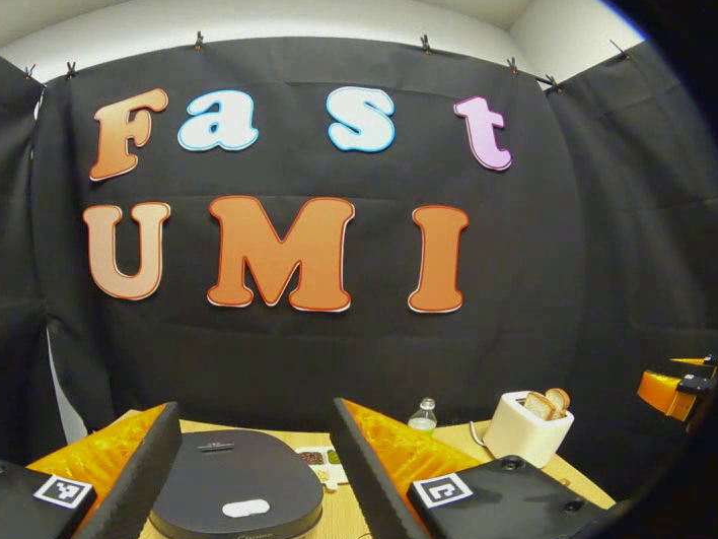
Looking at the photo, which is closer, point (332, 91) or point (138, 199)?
point (138, 199)

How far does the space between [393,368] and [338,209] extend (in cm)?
49.9

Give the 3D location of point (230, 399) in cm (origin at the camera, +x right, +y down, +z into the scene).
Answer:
(-33.5, 42.0, 79.0)

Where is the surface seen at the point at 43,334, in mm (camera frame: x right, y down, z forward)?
(-1029, 266, 678)

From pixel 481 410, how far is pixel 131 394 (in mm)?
1148

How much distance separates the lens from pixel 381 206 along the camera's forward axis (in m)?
0.838

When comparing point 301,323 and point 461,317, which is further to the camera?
point 461,317

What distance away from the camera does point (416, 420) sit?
614mm

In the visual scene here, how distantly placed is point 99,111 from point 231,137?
1.731 feet

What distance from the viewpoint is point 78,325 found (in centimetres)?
75.7

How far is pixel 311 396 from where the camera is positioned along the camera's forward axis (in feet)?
2.681

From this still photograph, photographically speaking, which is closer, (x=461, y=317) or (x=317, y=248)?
(x=317, y=248)

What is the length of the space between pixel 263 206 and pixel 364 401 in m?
0.656

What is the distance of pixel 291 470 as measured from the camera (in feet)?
1.126

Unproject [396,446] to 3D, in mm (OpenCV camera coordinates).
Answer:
(20, 75, 109)

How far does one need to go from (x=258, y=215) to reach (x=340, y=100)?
455 mm

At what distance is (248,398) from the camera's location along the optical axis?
0.796m

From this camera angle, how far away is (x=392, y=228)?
33.19 inches

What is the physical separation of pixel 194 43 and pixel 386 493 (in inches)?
50.74

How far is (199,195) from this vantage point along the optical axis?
760 millimetres

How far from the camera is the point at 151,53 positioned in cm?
72.9
